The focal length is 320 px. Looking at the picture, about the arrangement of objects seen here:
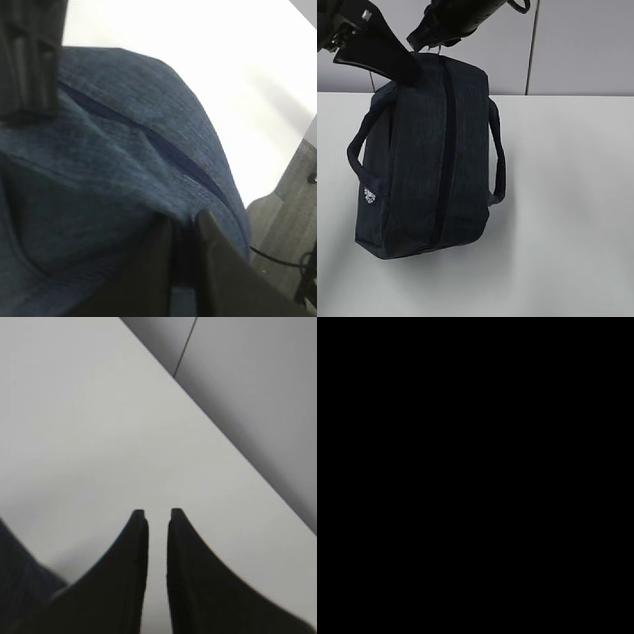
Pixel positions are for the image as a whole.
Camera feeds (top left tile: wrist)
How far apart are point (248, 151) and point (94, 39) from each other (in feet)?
0.942

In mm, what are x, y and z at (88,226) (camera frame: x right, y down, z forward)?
(-22, 22, 108)

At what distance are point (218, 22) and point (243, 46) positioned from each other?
6.1cm

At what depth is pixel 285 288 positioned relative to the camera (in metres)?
1.369

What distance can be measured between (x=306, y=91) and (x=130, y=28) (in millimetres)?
358

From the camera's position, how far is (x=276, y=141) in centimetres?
54.7

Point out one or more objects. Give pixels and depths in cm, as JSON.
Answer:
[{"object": "floor", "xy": [285, 230], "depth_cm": 145.5}]

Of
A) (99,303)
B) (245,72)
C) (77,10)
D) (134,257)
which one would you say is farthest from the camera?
(245,72)

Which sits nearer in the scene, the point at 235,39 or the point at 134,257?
the point at 134,257

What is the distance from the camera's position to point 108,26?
1.560 feet

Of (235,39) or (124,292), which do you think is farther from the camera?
(235,39)

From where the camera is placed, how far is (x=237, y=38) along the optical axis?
1.897 feet

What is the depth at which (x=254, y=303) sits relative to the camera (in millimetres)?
65

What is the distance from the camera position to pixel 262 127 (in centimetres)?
54.3

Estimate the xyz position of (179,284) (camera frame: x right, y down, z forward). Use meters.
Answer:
(0.007, 0.039, 0.103)

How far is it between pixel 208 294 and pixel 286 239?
151.6cm

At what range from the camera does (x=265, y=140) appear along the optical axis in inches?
21.19

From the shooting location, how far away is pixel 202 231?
0.100 m
